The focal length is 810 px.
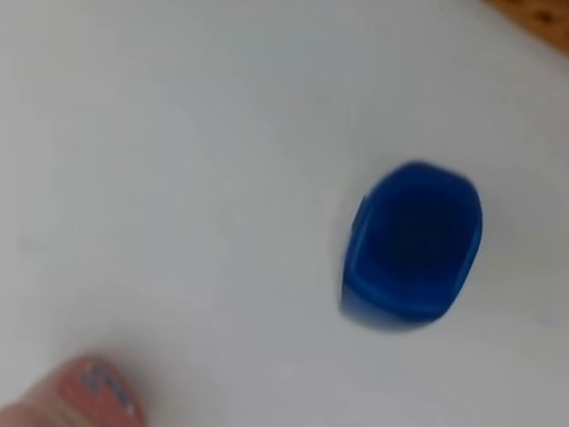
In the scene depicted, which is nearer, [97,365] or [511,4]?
[511,4]

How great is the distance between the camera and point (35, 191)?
0.39 m

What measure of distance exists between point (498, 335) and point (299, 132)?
0.13 m

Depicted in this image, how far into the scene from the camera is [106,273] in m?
0.39

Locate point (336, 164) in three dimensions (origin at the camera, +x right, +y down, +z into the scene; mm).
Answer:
(25, -24, 389)

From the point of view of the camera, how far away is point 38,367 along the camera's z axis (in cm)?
38.8

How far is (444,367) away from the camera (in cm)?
38.6

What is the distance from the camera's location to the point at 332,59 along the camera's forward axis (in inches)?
15.39

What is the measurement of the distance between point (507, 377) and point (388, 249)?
87mm

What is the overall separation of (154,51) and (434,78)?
13.6cm

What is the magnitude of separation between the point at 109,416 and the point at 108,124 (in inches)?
5.40

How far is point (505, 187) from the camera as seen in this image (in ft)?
1.27

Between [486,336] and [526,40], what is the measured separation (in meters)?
0.14

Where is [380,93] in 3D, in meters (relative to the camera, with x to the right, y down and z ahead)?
(0.046, -0.058, 0.390)

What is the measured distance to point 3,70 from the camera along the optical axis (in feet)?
1.28

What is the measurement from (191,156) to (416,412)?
16.0cm

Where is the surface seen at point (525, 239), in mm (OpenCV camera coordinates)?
(113, 12, 388)

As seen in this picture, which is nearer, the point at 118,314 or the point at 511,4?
the point at 511,4

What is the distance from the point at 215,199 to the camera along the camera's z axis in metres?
0.39

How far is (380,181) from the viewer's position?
381mm
